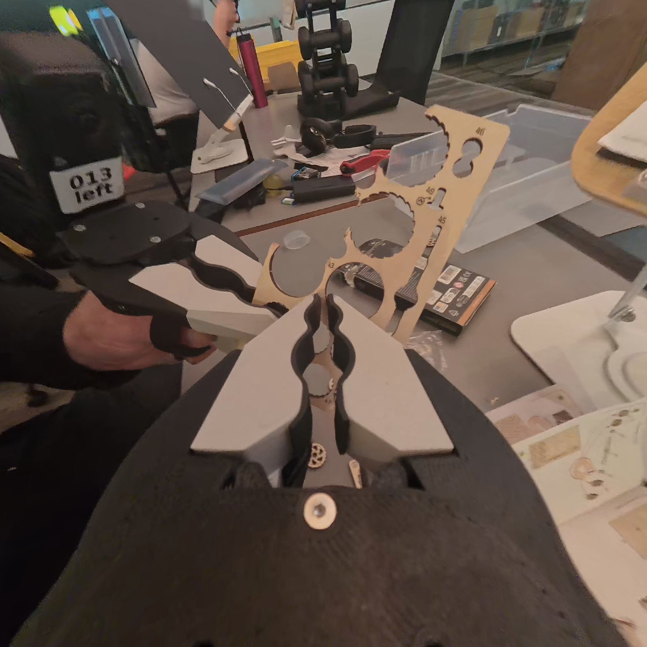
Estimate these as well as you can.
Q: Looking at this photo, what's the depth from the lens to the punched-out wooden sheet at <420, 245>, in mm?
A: about 133 millimetres
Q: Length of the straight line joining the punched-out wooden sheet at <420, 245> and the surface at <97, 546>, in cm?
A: about 15 centimetres
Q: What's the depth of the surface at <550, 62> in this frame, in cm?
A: about 319 centimetres
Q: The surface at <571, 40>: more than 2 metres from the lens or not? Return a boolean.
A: true
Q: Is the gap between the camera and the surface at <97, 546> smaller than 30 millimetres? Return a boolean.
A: false
